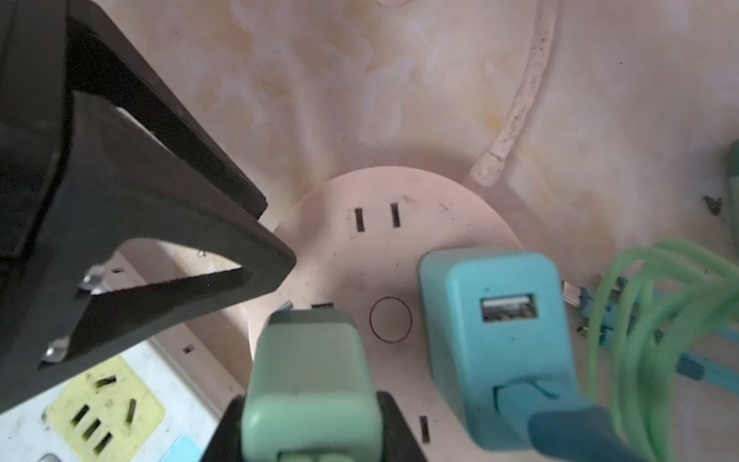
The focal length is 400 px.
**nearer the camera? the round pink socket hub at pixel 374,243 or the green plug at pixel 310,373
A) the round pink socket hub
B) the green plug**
B) the green plug

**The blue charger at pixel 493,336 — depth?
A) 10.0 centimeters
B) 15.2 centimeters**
A) 10.0 centimeters

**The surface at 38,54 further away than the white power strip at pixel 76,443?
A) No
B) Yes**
A) No

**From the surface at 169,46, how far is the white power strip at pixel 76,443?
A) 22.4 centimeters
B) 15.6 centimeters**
B) 15.6 centimeters

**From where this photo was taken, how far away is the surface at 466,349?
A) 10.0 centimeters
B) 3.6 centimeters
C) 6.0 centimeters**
A) 10.0 centimeters

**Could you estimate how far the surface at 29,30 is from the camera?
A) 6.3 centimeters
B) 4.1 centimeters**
A) 6.3 centimeters

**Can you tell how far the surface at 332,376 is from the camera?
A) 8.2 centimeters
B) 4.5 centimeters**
A) 8.2 centimeters

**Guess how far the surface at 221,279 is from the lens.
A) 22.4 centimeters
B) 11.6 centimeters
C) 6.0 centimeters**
B) 11.6 centimeters

